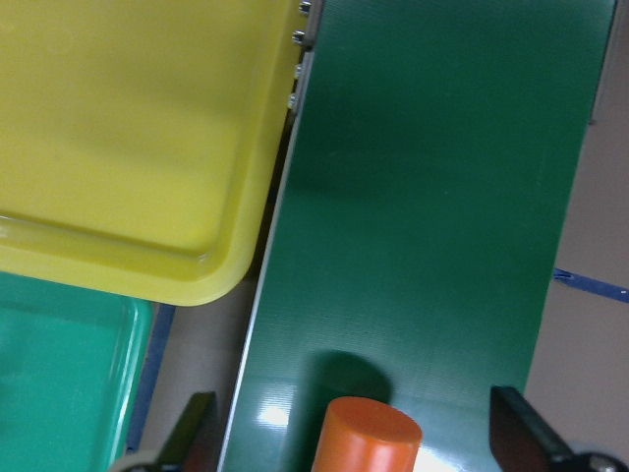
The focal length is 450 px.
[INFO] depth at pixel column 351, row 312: 0.23 m
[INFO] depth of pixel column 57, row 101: 0.26 m
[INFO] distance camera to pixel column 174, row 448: 0.11 m
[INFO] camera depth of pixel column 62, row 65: 0.26 m
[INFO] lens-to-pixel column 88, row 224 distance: 0.27 m
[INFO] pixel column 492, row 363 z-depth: 0.24 m
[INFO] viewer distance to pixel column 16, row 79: 0.26 m
